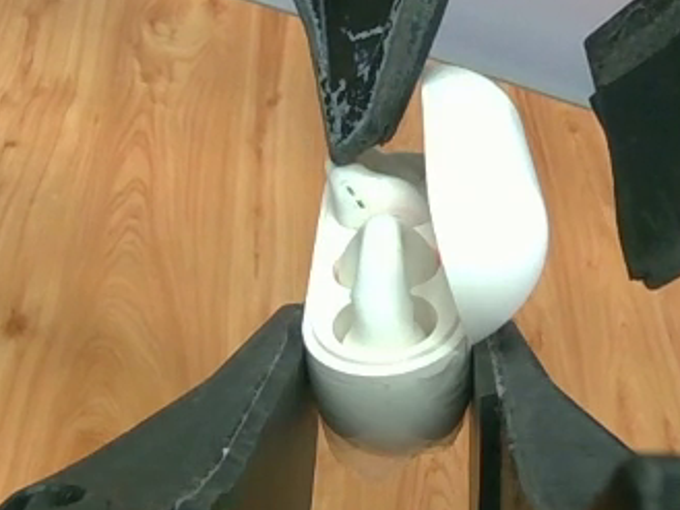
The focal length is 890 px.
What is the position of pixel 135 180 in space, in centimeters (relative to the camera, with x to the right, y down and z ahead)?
(-13.3, -5.0, 59.8)

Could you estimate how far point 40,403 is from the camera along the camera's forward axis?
489mm

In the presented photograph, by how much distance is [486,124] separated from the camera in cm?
13.0

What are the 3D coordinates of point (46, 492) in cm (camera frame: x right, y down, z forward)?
(-2.5, 2.1, 8.0)

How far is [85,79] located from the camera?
0.633 meters

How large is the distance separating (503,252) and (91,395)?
427 millimetres

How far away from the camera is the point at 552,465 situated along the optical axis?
0.265 feet

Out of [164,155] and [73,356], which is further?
[164,155]

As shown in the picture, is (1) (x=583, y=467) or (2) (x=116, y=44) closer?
(1) (x=583, y=467)

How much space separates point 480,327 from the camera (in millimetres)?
116

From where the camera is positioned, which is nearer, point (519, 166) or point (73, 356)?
point (519, 166)

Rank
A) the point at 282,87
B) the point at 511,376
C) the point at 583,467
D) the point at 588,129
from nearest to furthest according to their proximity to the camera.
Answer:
the point at 583,467, the point at 511,376, the point at 282,87, the point at 588,129

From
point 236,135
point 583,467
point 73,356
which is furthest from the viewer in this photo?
point 236,135

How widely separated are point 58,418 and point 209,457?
16.80 inches

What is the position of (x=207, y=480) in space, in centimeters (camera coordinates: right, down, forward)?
(-1.2, 2.1, 8.3)

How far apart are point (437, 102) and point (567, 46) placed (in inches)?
31.36

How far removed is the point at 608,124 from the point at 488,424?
0.141 meters

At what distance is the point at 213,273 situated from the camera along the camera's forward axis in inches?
22.82

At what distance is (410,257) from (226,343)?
44.4 cm

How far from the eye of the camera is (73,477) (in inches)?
3.31

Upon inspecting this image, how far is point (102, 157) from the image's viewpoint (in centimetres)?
59.9

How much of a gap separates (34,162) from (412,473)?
1.009 ft

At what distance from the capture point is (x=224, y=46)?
0.708 m
